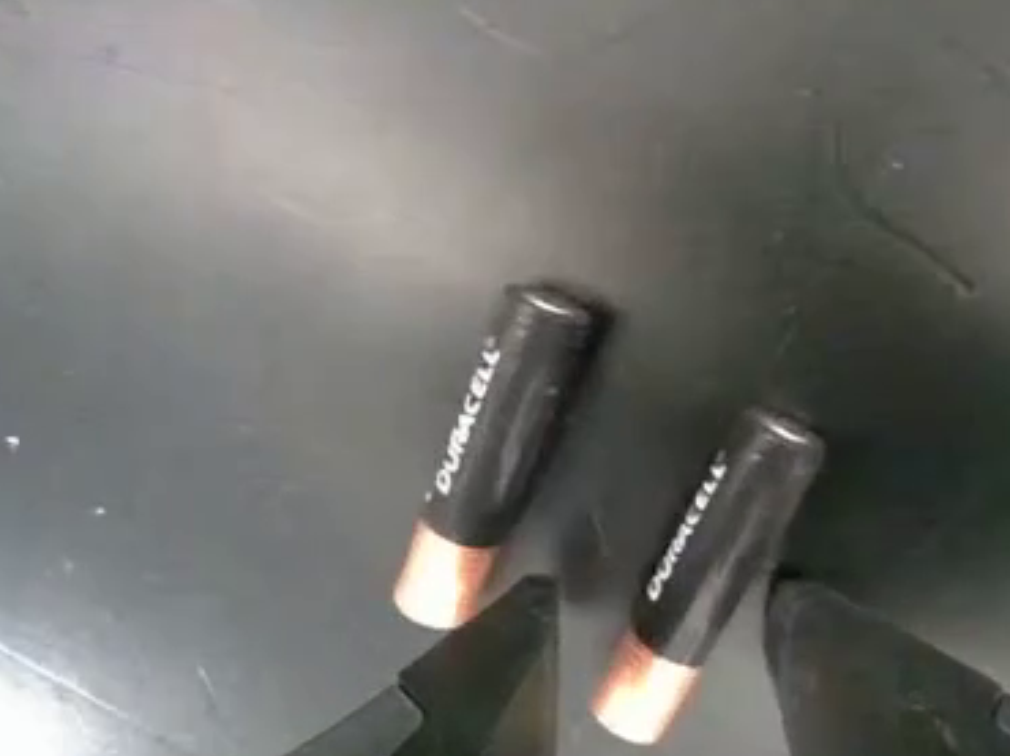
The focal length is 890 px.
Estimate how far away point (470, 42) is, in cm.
10.2
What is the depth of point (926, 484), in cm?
10.5
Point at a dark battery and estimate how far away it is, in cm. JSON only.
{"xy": [702, 569], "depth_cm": 10.6}
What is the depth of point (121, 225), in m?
0.118
